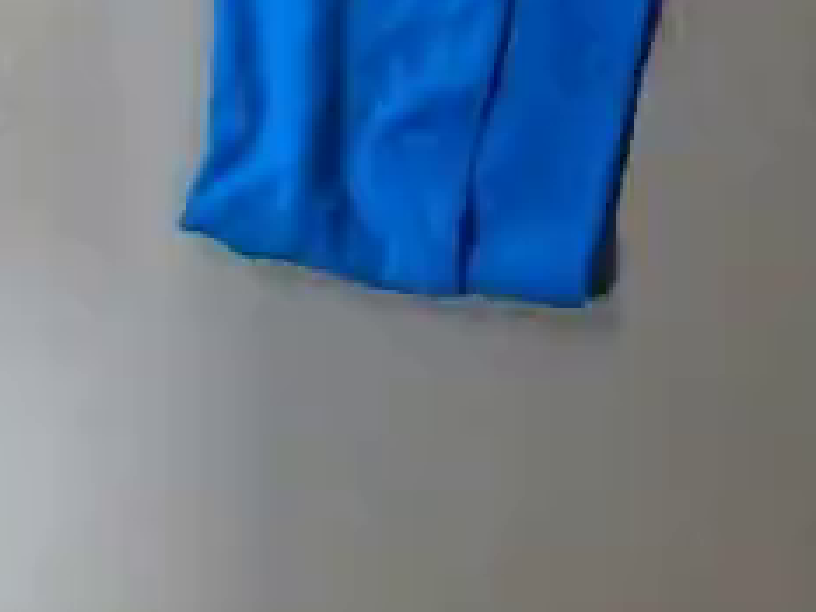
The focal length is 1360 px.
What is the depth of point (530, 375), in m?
0.571
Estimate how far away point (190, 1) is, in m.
0.545
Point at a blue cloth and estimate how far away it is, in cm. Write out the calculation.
Position in the image: (425, 68)
Edge pixels: (214, 33), (639, 81)
Size in the image = √((639 - 214)² + (81 - 33)²) = 428 px
True size ≈ 17.0 cm
Depth = focal length · true size / size in the image = 1360 · 17.0 / 428 = 54.0 cm
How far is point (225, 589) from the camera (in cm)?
59.3
